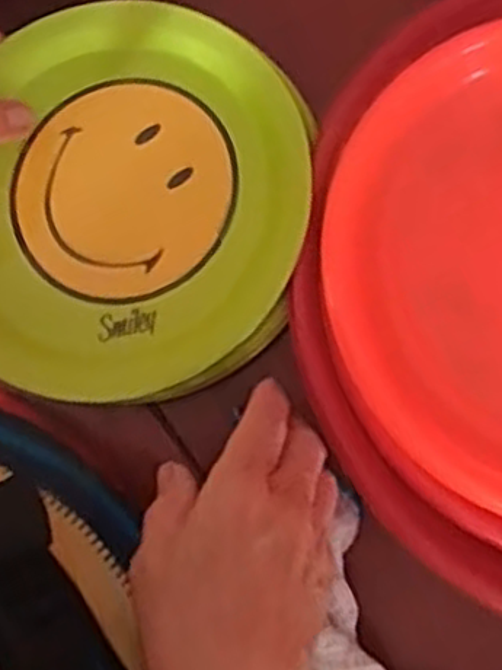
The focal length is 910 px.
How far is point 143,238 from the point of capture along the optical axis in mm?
453

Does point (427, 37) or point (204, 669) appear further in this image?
point (427, 37)

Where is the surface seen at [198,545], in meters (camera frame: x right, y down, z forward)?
(-0.018, 0.072, 0.343)

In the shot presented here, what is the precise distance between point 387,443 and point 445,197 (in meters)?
0.120

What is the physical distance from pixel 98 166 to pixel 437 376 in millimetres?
198

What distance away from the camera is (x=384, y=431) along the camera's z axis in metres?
0.425

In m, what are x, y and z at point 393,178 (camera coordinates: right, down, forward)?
(0.069, -0.076, 0.431)

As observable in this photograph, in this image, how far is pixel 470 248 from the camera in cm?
43.7

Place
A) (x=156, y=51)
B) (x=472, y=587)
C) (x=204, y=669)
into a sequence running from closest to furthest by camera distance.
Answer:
(x=204, y=669) → (x=472, y=587) → (x=156, y=51)

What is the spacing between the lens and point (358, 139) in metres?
0.427

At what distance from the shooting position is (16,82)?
467mm

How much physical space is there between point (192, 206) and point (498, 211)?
151 millimetres

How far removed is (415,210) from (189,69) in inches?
5.40

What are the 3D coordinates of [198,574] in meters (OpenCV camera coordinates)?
(-0.017, 0.081, 0.337)

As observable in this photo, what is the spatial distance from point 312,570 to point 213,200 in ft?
0.598

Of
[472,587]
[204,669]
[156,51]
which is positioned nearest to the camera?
[204,669]

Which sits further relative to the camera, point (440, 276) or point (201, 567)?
point (440, 276)

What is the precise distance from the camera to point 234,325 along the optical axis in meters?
0.433

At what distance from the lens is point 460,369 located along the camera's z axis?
16.97 inches

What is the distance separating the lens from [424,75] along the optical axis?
425mm

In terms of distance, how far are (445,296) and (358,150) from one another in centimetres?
8.2

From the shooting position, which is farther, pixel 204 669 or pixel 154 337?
pixel 154 337

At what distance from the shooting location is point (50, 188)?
18.23 inches
